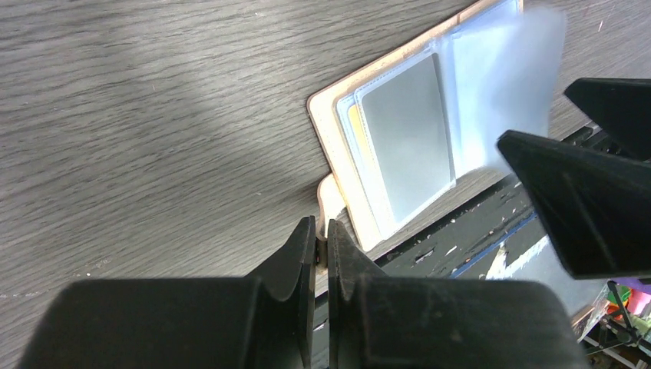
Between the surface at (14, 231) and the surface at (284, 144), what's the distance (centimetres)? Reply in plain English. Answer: Between the surface at (14, 231) and the surface at (284, 144), the distance is 10.0 centimetres.
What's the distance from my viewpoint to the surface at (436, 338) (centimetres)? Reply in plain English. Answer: From where the picture was taken, the surface at (436, 338) is about 3.0 centimetres away.
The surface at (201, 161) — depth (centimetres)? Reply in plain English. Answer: The surface at (201, 161) sits 13.4 centimetres from the camera.
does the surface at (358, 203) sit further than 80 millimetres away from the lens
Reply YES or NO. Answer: YES
